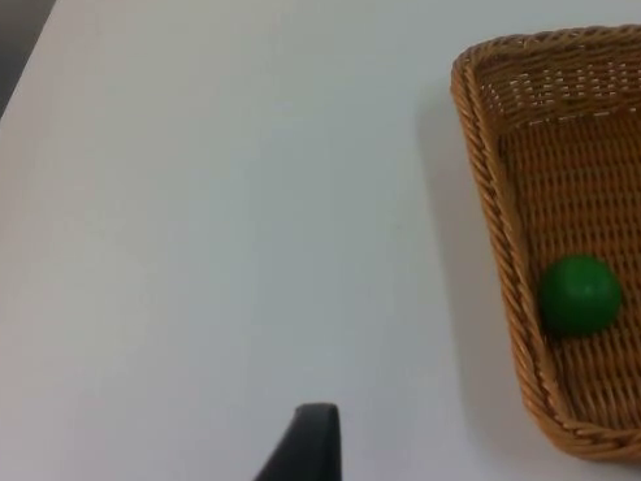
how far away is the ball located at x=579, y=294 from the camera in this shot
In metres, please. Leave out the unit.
0.428

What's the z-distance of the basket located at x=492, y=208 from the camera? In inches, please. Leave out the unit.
17.9

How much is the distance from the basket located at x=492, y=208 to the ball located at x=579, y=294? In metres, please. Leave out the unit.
0.069

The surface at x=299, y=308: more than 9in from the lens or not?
yes

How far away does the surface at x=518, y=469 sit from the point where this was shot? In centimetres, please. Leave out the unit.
41.1

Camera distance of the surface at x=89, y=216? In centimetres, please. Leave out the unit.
56.2

